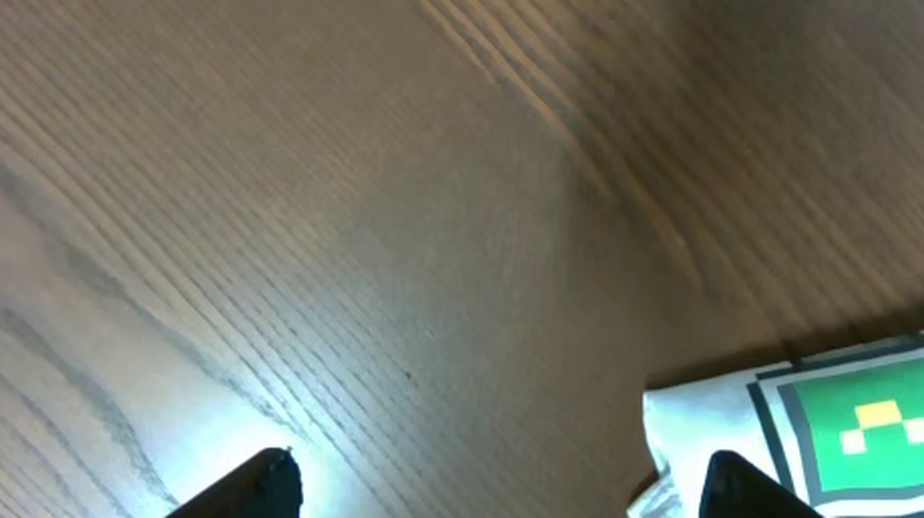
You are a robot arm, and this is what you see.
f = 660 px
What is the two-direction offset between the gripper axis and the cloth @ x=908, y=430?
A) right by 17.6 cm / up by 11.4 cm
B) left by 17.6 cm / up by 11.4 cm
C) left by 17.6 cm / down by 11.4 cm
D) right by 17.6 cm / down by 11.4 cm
D
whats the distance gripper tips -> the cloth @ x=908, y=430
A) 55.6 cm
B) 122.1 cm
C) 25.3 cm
C
